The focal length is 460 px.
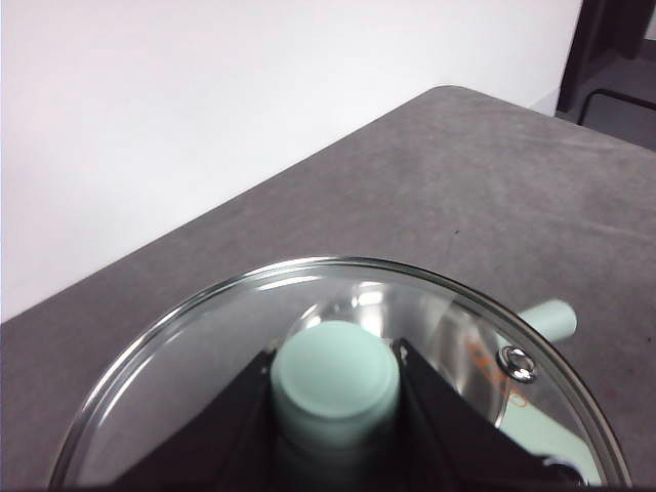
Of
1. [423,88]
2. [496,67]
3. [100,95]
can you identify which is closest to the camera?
[100,95]

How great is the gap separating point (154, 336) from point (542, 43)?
1.281 meters

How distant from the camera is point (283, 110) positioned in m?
0.681

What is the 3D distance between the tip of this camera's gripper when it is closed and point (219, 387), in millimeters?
60

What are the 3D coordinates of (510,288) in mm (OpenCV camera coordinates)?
(205, 50, 547)

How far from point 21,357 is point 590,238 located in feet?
2.261

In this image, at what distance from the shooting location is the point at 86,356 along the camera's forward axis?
1.647ft

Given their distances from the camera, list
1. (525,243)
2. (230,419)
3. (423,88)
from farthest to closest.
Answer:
1. (423,88)
2. (525,243)
3. (230,419)

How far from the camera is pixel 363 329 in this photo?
11.5cm

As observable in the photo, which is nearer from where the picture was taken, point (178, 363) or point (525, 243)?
point (178, 363)

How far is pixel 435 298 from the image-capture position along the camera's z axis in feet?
0.579

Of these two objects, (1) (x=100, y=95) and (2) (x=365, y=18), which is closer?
(1) (x=100, y=95)

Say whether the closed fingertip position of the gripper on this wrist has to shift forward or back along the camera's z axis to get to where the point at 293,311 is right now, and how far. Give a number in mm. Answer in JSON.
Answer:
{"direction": "forward", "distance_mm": 55}

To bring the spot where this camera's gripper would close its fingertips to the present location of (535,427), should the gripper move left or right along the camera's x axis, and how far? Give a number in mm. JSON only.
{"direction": "right", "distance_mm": 62}

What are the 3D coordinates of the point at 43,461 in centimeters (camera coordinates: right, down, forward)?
(-26.5, 19.6, 42.2)

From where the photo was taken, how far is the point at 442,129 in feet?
2.657

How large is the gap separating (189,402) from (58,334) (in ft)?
1.485

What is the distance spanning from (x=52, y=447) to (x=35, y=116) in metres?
0.318

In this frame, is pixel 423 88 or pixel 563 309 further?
pixel 423 88

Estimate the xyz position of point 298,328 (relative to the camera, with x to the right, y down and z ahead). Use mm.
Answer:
(-11, 26, 144)

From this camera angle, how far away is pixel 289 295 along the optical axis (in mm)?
181

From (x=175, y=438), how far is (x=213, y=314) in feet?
0.319

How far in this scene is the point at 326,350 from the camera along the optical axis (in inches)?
4.35

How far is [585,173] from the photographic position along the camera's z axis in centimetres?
70.3

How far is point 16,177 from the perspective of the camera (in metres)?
0.476

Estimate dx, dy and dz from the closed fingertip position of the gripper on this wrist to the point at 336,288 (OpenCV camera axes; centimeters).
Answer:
(-0.1, -1.3, 5.9)

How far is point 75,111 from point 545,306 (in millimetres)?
491
